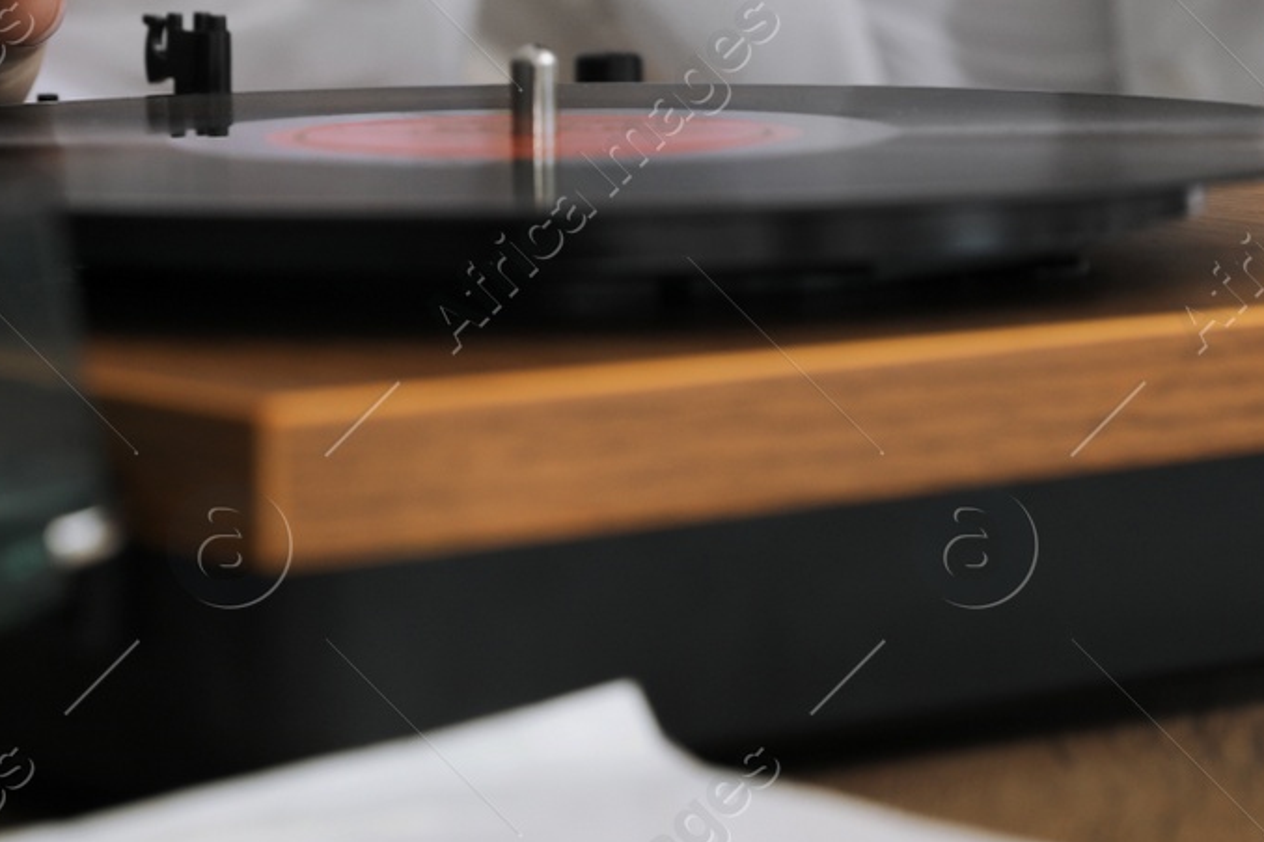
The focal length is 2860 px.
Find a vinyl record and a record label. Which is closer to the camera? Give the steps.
Vinyl record: pixel (636, 177), depth ≈ 54.8 cm
Record label: pixel (511, 148), depth ≈ 62.3 cm
Compare the depths: 54.8 < 62.3
Closer to the camera: vinyl record
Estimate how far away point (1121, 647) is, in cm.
51.1
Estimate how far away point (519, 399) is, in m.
0.452
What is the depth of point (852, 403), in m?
0.475
